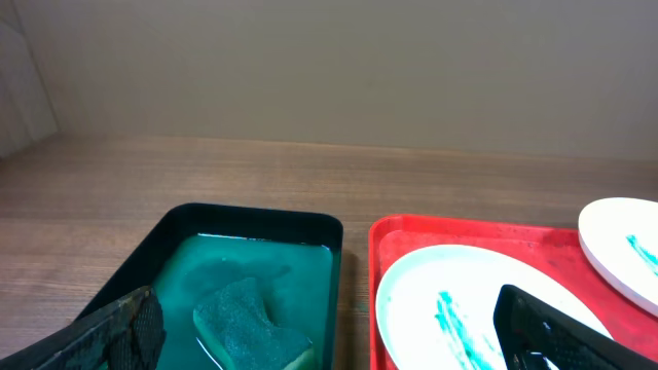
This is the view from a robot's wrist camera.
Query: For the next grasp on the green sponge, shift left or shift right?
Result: left
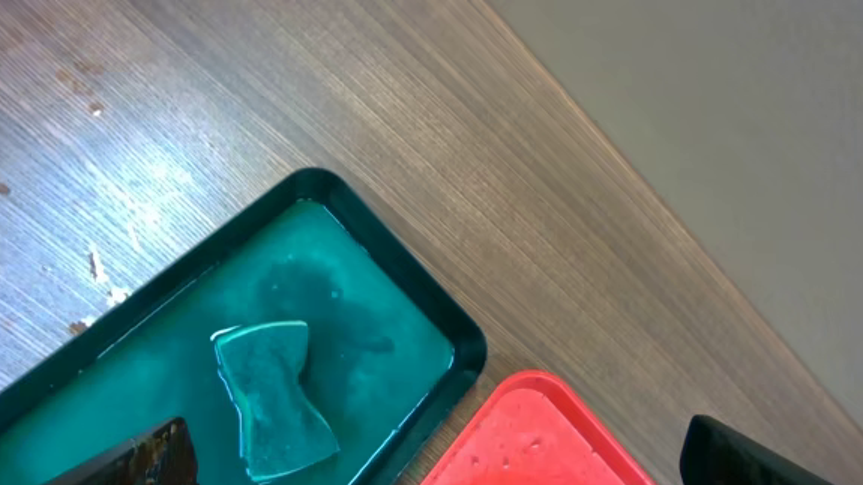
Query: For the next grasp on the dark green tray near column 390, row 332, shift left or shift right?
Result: left
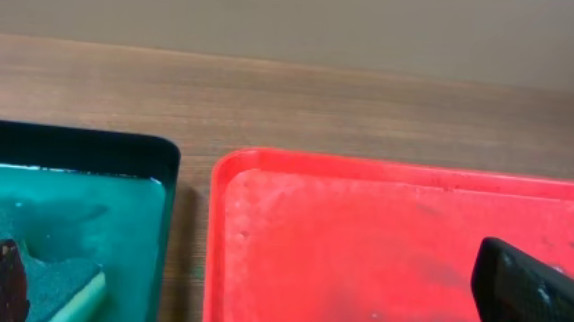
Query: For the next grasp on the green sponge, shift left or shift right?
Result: left
